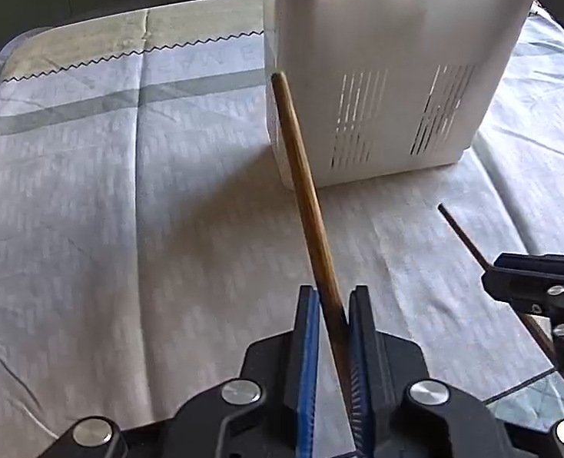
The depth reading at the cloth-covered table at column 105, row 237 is 28.4 centimetres.
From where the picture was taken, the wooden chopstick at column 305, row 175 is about 14.1 centimetres away.
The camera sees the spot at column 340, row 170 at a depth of 29.2 centimetres.
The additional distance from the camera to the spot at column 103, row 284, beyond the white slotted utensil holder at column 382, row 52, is 5.1 centimetres.
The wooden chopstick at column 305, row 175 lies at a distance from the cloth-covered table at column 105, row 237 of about 18.6 centimetres.
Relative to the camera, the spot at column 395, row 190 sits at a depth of 30.5 centimetres.
